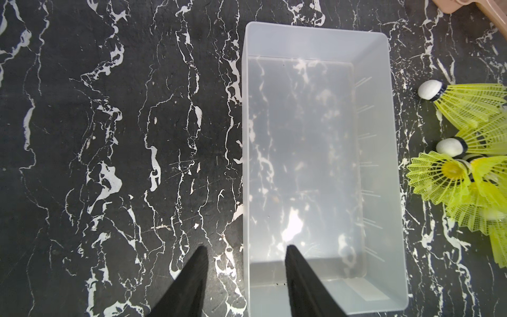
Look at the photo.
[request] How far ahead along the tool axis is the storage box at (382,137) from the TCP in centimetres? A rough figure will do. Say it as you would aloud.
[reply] Fifteen centimetres.
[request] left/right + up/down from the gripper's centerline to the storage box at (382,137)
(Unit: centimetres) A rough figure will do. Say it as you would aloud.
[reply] Seventeen centimetres to the right, one centimetre up.
